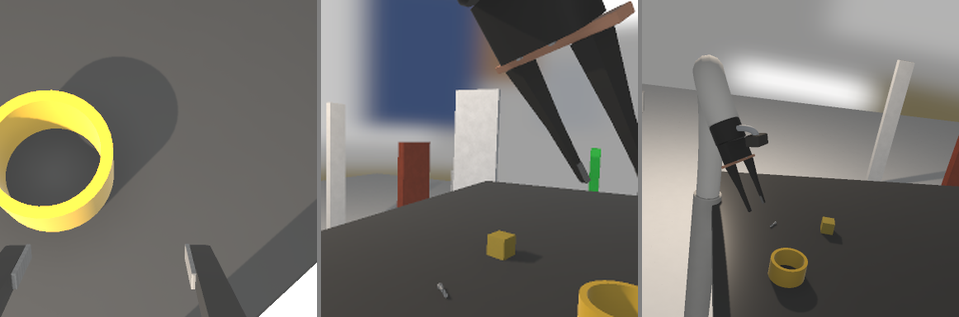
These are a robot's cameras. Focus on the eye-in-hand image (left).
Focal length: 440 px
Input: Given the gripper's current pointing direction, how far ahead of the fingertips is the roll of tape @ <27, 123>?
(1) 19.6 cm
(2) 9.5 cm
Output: 1
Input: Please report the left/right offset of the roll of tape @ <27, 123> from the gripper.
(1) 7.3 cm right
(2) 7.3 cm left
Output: 2
